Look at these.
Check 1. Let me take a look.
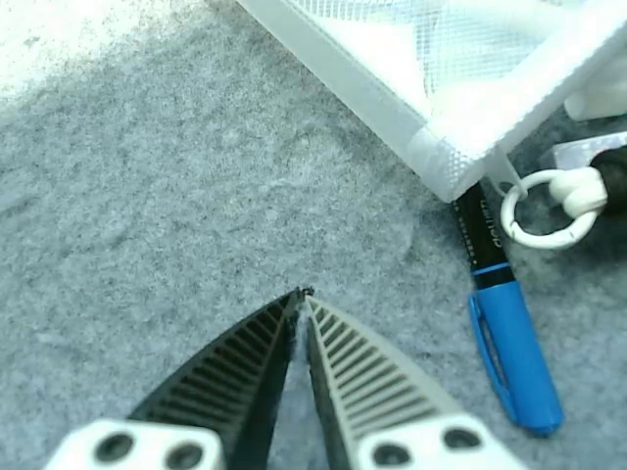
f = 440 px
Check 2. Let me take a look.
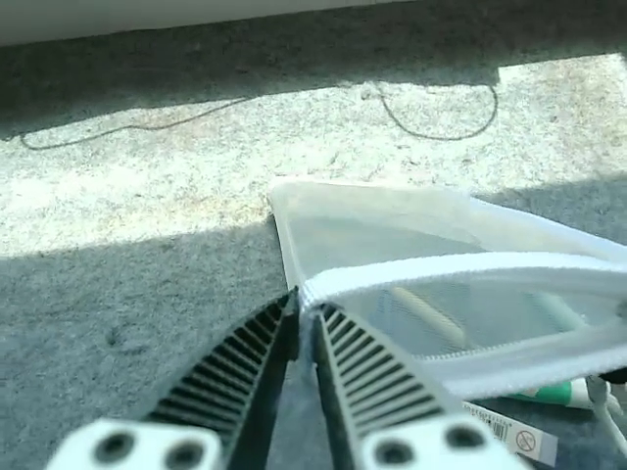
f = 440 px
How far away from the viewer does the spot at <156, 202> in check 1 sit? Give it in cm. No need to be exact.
The camera is 16 cm from the spot at <156, 202> in check 1.
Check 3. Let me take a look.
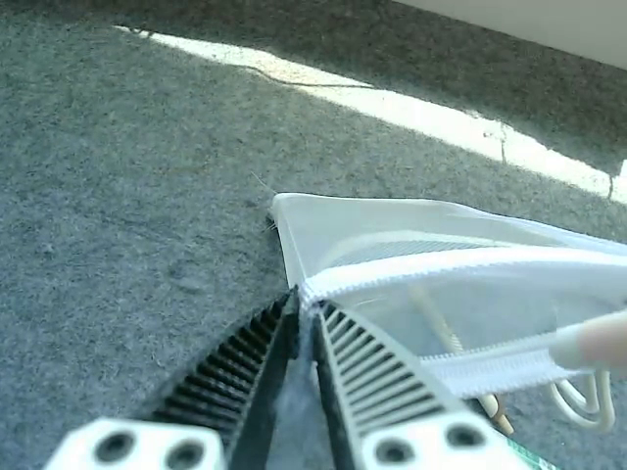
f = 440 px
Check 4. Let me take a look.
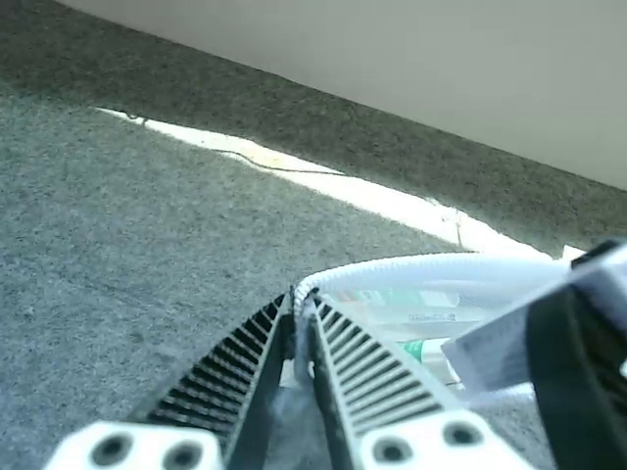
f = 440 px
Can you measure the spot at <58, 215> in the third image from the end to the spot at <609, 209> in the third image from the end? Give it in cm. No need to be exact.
Approximately 41 cm.
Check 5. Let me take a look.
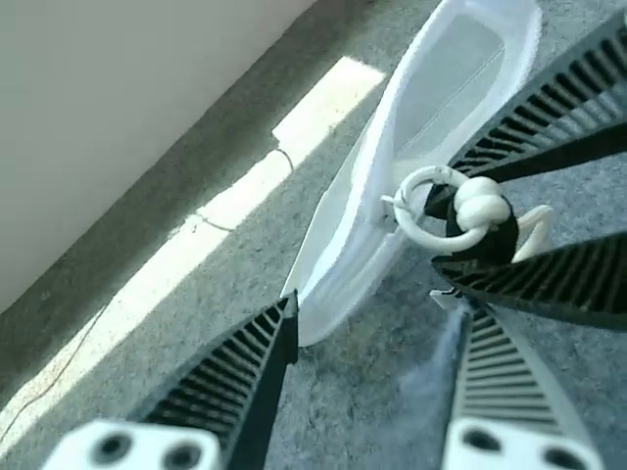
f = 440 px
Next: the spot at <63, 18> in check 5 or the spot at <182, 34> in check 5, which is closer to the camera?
Going with the spot at <63, 18> in check 5.
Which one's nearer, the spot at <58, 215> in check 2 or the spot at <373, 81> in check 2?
Going with the spot at <58, 215> in check 2.
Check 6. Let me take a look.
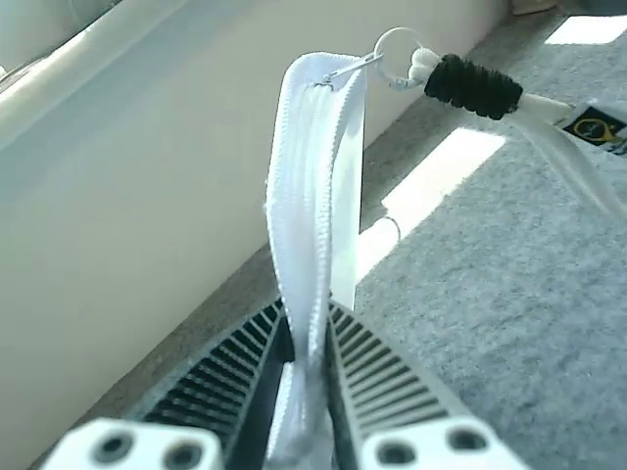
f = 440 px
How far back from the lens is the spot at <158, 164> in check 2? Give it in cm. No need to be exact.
The camera is 36 cm from the spot at <158, 164> in check 2.
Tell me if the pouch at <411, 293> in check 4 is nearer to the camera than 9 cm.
No
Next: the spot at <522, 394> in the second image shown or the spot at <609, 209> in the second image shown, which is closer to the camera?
The spot at <522, 394> in the second image shown, I think.
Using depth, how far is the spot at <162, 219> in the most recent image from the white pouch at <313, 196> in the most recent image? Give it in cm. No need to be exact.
Estimated: 36 cm.
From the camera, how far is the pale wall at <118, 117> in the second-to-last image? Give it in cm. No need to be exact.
I'd estimate 45 cm.
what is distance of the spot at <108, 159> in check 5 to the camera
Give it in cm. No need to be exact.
Around 46 cm.
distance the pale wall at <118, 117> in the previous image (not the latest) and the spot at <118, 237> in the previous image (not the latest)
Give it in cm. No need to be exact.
Estimated: 12 cm.
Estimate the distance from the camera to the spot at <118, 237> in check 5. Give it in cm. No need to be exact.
The camera is 45 cm from the spot at <118, 237> in check 5.
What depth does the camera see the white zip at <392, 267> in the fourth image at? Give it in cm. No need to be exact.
The white zip at <392, 267> in the fourth image sits about 16 cm away.
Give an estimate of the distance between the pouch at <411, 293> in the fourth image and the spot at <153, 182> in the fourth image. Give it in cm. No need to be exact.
My estimate is 28 cm.
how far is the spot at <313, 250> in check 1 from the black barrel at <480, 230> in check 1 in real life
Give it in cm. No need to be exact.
About 5 cm.
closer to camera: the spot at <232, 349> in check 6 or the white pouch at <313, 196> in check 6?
The spot at <232, 349> in check 6 is nearer.
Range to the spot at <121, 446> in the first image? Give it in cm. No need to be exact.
Close to 7 cm.
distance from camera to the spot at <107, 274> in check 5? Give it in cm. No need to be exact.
Around 43 cm.
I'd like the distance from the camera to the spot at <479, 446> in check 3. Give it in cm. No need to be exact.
Maybe 7 cm.
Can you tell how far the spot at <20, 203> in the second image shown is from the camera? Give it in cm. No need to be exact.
It's about 34 cm away.
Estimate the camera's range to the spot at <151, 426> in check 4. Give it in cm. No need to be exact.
The depth is 8 cm.
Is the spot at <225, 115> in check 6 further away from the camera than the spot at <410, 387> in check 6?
Yes
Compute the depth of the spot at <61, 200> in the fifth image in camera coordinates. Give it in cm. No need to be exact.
Depth: 45 cm.
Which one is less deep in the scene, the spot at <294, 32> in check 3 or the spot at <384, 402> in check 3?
That's the spot at <384, 402> in check 3.
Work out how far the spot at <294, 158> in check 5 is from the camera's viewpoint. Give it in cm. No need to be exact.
It's about 41 cm away.
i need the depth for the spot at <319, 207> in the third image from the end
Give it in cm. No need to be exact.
I'd estimate 40 cm.
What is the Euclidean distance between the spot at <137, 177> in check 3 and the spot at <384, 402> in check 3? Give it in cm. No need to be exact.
Straight line: 28 cm.
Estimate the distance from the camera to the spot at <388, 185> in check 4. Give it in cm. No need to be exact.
Around 43 cm.
